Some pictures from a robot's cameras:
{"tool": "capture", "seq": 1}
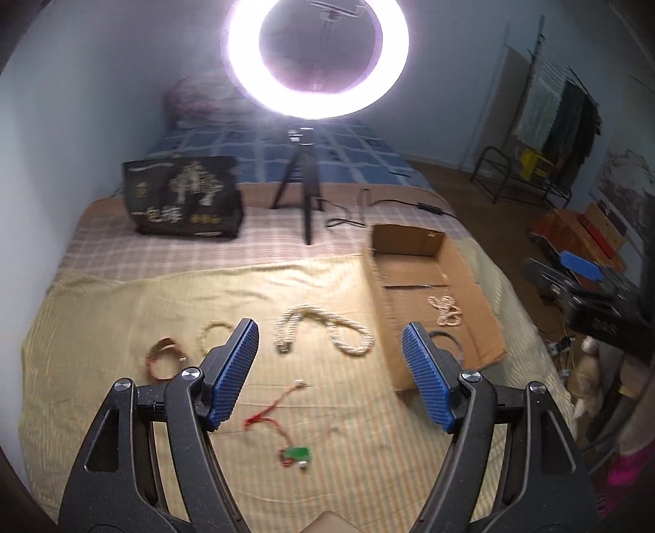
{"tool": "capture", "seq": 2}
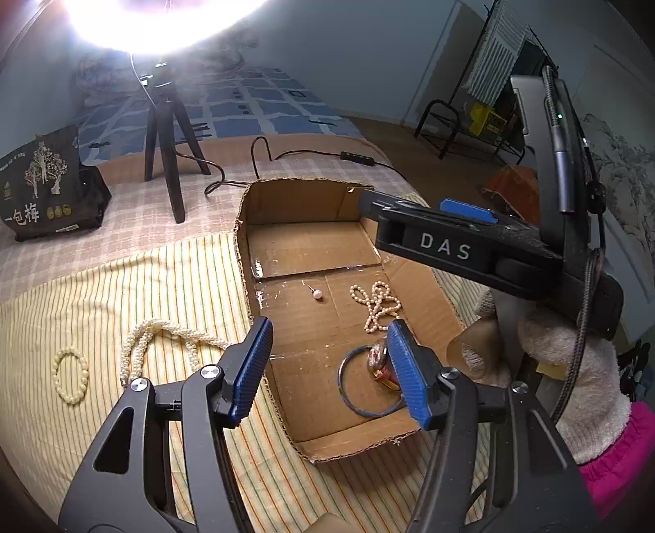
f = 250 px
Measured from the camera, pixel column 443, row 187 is 52.1 inches away.
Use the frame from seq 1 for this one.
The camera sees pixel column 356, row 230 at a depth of 20.1 inches.
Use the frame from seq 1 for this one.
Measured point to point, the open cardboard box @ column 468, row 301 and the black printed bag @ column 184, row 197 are 20.2 inches apart.
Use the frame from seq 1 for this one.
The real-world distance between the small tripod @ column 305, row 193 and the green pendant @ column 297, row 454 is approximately 15.5 inches.
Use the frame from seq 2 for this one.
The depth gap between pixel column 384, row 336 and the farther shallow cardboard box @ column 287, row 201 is 1.7 inches.
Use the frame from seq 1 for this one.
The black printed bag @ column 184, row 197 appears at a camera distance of 14.8 inches.
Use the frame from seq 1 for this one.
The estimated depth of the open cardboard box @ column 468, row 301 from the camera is 14.7 inches.
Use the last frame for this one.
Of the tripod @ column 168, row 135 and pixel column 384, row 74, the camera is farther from pixel column 384, row 74.
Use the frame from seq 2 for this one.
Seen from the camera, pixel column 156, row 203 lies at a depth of 11.5 inches.
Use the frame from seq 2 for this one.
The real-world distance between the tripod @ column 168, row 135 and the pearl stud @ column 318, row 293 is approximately 10.2 inches.
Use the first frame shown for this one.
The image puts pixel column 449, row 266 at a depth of 17.0 inches.
